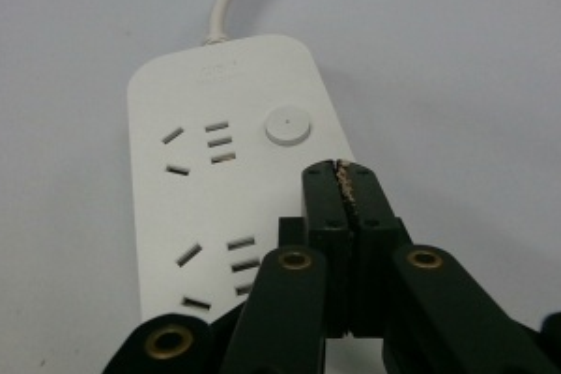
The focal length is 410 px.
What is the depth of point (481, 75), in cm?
18.1
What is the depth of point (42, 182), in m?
0.157
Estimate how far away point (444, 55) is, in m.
0.188
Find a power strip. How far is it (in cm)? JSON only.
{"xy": [236, 124], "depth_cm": 13.0}
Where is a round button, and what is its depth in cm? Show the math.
Pixel: (288, 124)
Endpoints: (266, 126), (311, 126)
Apparent size = 311 - 266 = 45 px
Physical size ≈ 1.4 cm
Distance from the camera = focal length * physical size / apparent size = 410 * 1.4 / 45 = 12.8 cm
